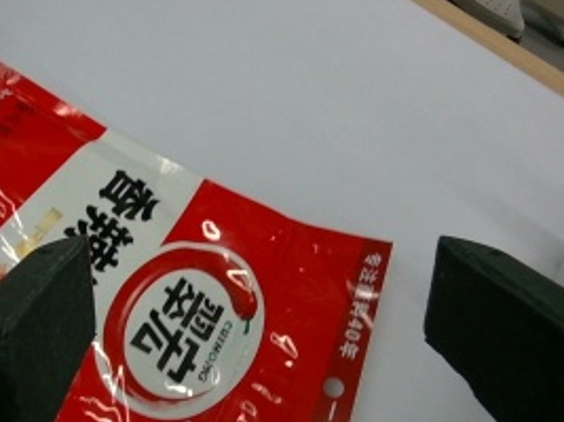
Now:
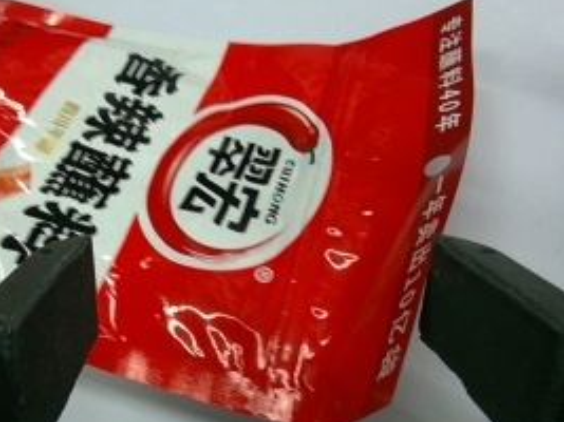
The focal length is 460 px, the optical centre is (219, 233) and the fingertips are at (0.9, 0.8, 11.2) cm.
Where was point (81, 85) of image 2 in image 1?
[68, 192]
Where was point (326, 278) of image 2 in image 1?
out of view
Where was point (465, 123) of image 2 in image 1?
[360, 359]
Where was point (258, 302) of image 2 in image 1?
out of view
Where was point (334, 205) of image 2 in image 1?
[255, 381]
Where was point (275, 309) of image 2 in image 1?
out of view
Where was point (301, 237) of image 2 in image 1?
[223, 401]
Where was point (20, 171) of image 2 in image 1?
out of view
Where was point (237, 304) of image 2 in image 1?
out of view
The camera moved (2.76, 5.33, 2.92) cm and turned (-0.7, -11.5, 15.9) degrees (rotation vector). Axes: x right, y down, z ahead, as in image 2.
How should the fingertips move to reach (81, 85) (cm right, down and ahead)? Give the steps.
Same point in image 1: (68, 192)
Lens distortion: small
Corrected for the turn = (68, 192) rotated by (0.7, 11.5, -15.9) degrees = (158, 217)
Parallax in y = 217 - 85 = 132 px
Pixels from centre = 217 - 233 = -16 px
Depth = (focal length × move down - pixels from centre × move ahead) / parallax = (460 × 5.33 - (-16) × 2.92) / 132 = (2451.8 - (-46.72)) / 132 = 2498.52 / 132 = 18.9 cm
Right of the camera = (x - centre x) × depth / focal length = (81 - 219) × 18.9 / 460 = -5.7 cm
Down from the camera = (y - centre y) × depth / focal length = (85 - 233) × 18.9 / 460 = -6.1 cm
Offset = (right, down, depth) - fingertips = (-5.7, -6.1, 18.9) - (0.9, 0.8, 11.2) = (-6.6, -6.9, 7.7) cm
Between the fingers? no
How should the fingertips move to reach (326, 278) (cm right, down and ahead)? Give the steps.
Same point in image 1: out of view, so can't triangulate
Depth by eye ≈ 13.0 cm
Right of the camera = (x - centre x) × depth / focal length = (326 - 219) × 13.0 / 460 = 3.0 cm
Down from the camera = (y - centre y) × depth / focal length = (278 - 233) × 13.0 / 460 = 1.3 cm
Offset = (right, down, depth) - fingertips = (3.0, 1.3, 13.0) - (0.9, 0.8, 11.2) = (2.1, 0.5, 1.8) cm
Between the fingers? no
